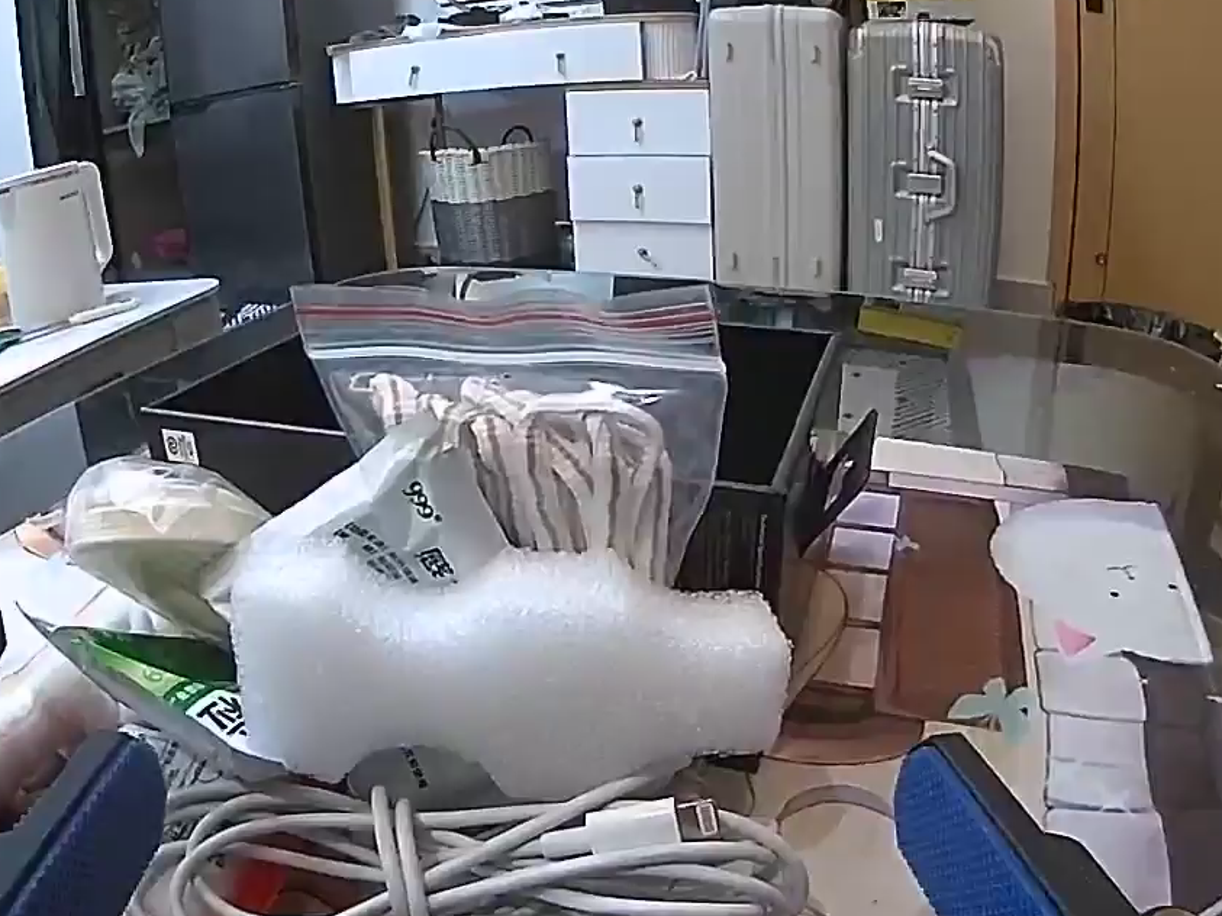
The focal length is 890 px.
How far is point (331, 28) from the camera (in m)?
2.203
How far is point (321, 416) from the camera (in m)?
0.326
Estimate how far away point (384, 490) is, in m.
0.163
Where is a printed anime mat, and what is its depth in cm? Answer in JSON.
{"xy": [1128, 623], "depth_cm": 24.7}
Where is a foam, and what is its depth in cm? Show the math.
Pixel: (512, 667)
Edge pixels: (238, 670), (785, 681)
Apparent size = sqrt((785 - 238)^2 + (681 - 670)^2) = 547 px
Real size: about 9.6 cm
Distance = focal length * real size / apparent size = 890 * 9.6 / 547 = 15.6 cm
